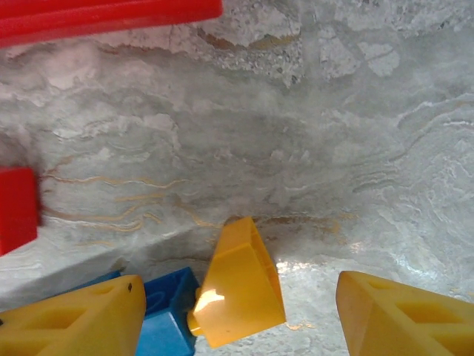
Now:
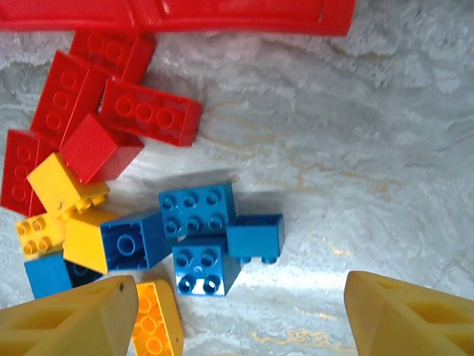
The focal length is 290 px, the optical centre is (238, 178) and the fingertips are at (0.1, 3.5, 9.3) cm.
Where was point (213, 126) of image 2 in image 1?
[65, 196]
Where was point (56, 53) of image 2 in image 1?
out of view
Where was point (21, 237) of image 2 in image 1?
out of view
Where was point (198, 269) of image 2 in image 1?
out of view
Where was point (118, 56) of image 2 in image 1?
out of view
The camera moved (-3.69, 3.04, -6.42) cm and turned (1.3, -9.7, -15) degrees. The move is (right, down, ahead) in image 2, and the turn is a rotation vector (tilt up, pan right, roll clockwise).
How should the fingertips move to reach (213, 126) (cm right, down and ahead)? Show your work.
In image 1: (65, 196)
Lens distortion: small
Without the rotation = (65, 196) rotated by (-1.3, 9.7, 15) degrees = (126, 165)
Shift in x = 126 - 213 = -87 px
Pixels from centre = 126 - 238 = -112 px
Depth = (focal length × move right - pixels from centre × move ahead) / shift = (290 × (-3.69) - (-112) × (-6.42)) / (-87) = (-1070.1 - 719.04) / (-87) = -1789.14 / (-87) = 20.6 cm
Right of the camera = (x - centre x) × depth / focal length = (213 - 238) × 20.6 / 290 = -1.8 cm
Down from the camera = (y - centre y) × depth / focal length = (126 - 178) × 20.6 / 290 = -3.7 cm
From the fingertips = (right, down, depth) - fingertips = (-1.8, -3.7, 20.6) - (0.1, 3.5, 9.3) = (-1.9, -7.2, 11.3) cm
Between the fingers? no
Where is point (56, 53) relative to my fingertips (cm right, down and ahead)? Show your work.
In image 1: out of view, so can't triangulate
Estimated depth ≈ 20.1 cm
Right of the camera ≈ -12.8 cm
Down from the camera ≈ -8.8 cm
From the fingertips = (right, down, depth) - fingertips = (-12.8, -8.8, 20.1) - (0.1, 3.5, 9.3) = (-12.9, -12.3, 10.8) cm
Between the fingers? no
